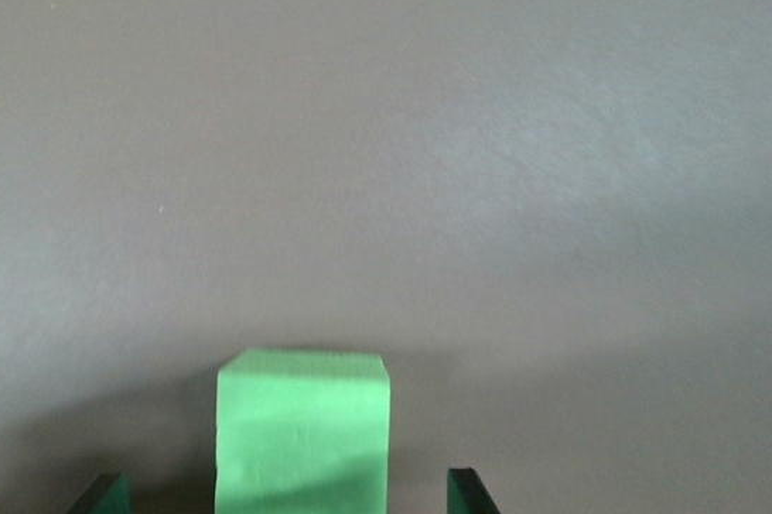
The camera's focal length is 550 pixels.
Estimate how far the green block located at (301,418) sits to the left or right of the gripper tips. I need it in millimeters.
3 mm right
Along the tool's pointing axis, how far past the tip is the green block located at (301,418), in millimeters?
approximately 29 mm
